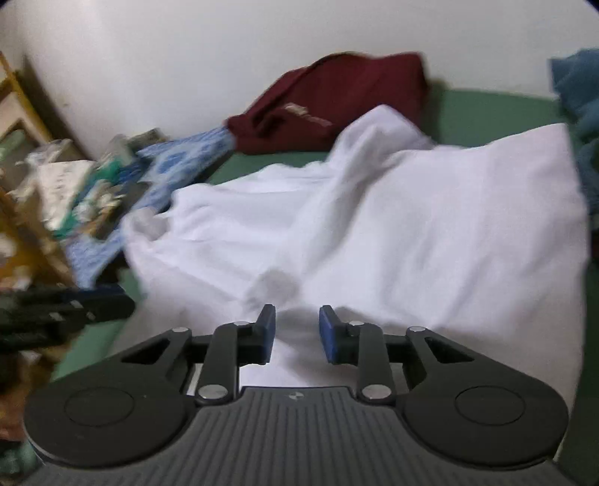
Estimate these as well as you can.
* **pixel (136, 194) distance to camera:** 20.0 in
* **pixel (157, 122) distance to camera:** 30.8 in
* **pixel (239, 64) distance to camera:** 19.0 in
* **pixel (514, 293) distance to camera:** 4.5 in
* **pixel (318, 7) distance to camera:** 12.7 in
